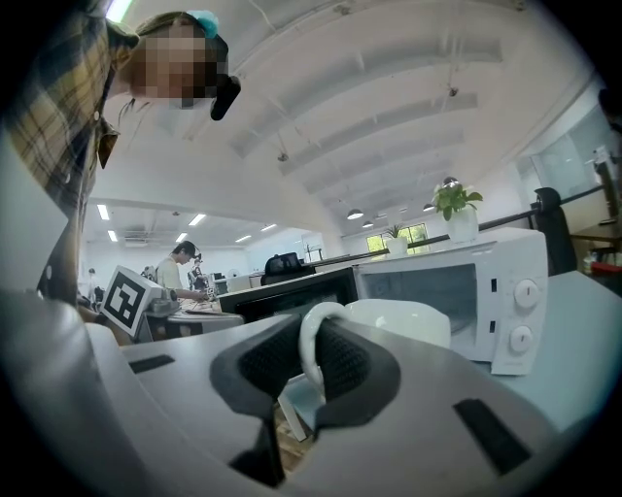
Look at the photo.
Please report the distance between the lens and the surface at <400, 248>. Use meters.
About 0.383 m
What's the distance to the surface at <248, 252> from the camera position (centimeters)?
About 531.5 cm
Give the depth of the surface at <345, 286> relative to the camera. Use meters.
About 0.393 m
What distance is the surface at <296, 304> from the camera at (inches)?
About 13.2 in
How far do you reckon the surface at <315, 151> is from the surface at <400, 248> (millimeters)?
About 3724 mm
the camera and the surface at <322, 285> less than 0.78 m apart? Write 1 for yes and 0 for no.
1
